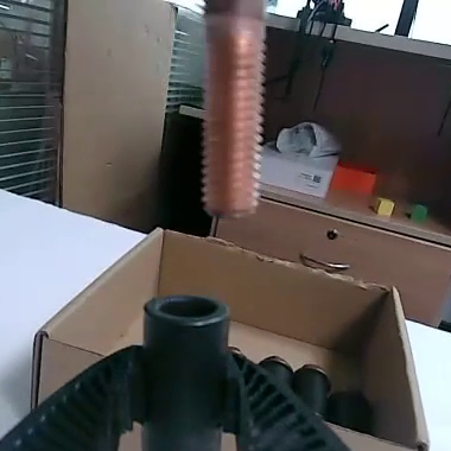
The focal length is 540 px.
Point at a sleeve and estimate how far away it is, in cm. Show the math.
Pixel: (186, 357)
Edges: (146, 382), (228, 384)
Span in pixels = √((228 − 146)² + (384 − 382)²) = 82 px
Actual span ≈ 1.9 cm
Distance from the camera = focal length × actual span ÷ span in pixels = 540 × 1.9 ÷ 82 = 12.5 cm
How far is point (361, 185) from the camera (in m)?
1.133
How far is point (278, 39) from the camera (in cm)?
107.4
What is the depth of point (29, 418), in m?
0.104
